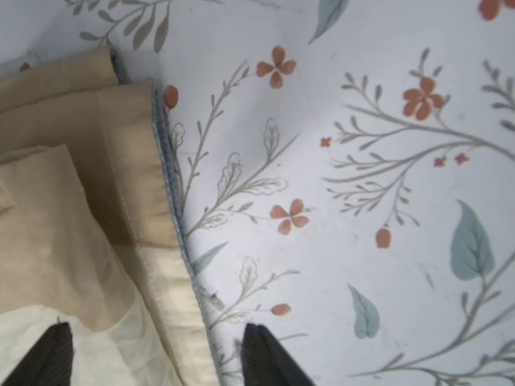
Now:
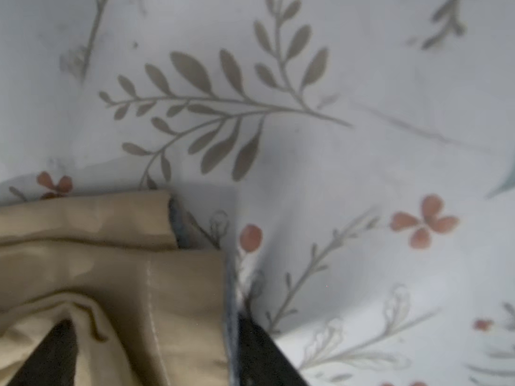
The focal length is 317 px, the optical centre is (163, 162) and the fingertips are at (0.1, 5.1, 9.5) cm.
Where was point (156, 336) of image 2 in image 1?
[110, 155]
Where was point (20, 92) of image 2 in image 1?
[7, 1]
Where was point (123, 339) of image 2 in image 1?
[81, 173]
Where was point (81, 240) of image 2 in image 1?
[51, 95]
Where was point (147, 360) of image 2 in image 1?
[104, 188]
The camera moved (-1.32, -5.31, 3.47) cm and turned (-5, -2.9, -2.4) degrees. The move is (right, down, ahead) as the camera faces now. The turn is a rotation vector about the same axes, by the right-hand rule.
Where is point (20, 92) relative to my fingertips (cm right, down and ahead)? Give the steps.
Same point in image 1: (7, 1)
Lens distortion: small, but non-square pixels can throw off triangulation
Depth ≈ 8.4 cm
Right of the camera ≈ -3.8 cm
Down from the camera ≈ -1.7 cm
Offset = (right, down, depth) - fingertips = (-3.8, -1.7, 8.4) - (0.1, 5.1, 9.5) = (-3.9, -6.8, -1.1) cm
Between the fingers? no
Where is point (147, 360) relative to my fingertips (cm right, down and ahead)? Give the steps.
Same point in image 1: (104, 188)
Lens distortion: small
Corrected for the turn = (104, 188) rotated by (5, 2.9, 2.4) degrees = (120, 158)
Parallax in y = 158 - 360 = -202 px
Pixels from centre = 158 - 162 = -4 px
Depth = (focal length · move down - pixels from centre · move ahead) / parallax = (317 · (-5.31) - (-4) · 3.47) / (-202) = (-1683.27 - (-13.88)) / (-202) = -1669.39 / (-202) = 8.3 cm
Right of the camera ≈ -0.4 cm
Down from the camera ≈ 4.8 cm
Offset = (right, down, depth) - fingertips = (-0.4, 4.8, 8.3) - (0.1, 5.1, 9.5) = (-0.5, -0.3, -1.2) cm
Between the fingers? yes
